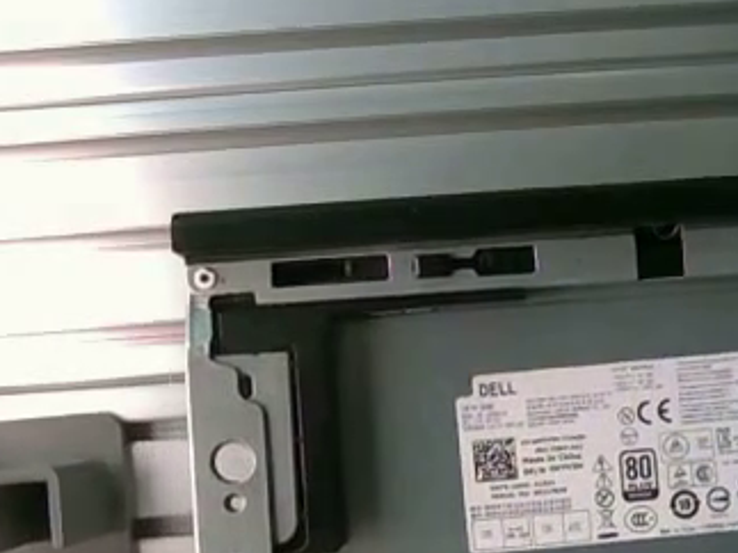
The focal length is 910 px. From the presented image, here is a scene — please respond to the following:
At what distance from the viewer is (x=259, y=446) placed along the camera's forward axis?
20.1 centimetres

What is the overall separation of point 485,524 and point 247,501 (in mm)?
56

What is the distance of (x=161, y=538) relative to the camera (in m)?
0.37

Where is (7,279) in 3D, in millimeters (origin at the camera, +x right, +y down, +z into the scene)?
(-149, 2, 394)

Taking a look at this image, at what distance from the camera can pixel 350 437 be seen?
213 millimetres

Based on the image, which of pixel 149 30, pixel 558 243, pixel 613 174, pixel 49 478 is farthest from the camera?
pixel 149 30

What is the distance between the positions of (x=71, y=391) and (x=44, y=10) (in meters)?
0.16

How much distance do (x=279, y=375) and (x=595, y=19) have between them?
25.2 cm

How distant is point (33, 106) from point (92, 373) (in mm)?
116

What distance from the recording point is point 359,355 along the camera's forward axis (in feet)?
0.71

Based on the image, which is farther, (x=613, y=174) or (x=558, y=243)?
(x=613, y=174)

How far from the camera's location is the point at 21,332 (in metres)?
0.39

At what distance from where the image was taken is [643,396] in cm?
20.9

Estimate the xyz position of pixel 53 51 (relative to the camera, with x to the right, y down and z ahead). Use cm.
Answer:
(-13.1, -9.4, 40.5)

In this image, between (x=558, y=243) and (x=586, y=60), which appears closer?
(x=558, y=243)

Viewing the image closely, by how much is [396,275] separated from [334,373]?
0.091 ft

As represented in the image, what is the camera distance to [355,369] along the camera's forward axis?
0.21 m

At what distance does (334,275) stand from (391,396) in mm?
32

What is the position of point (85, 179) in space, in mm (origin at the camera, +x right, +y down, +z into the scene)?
(-117, -39, 396)

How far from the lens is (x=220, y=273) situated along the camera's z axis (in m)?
0.21

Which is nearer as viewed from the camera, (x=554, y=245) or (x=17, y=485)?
(x=554, y=245)

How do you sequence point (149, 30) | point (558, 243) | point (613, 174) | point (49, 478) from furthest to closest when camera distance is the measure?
point (149, 30) > point (613, 174) > point (49, 478) > point (558, 243)

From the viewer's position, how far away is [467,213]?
20.8 centimetres
